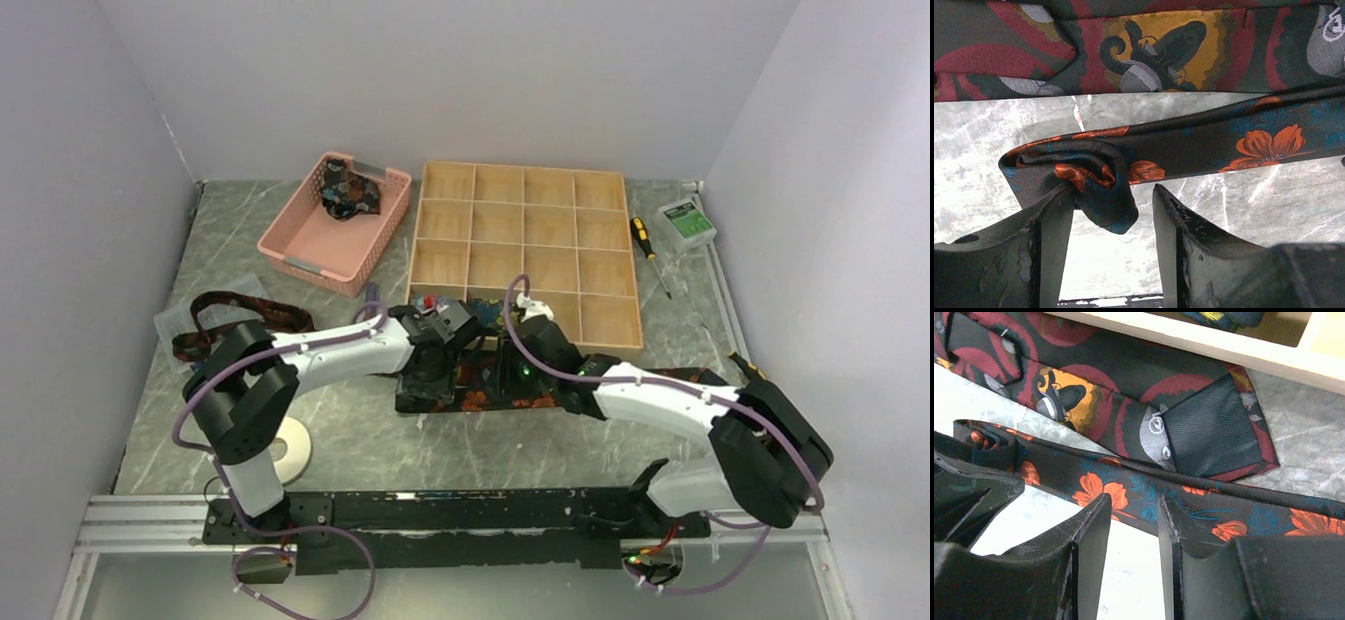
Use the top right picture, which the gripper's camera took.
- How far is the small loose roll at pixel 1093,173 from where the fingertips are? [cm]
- 1.7 centimetres
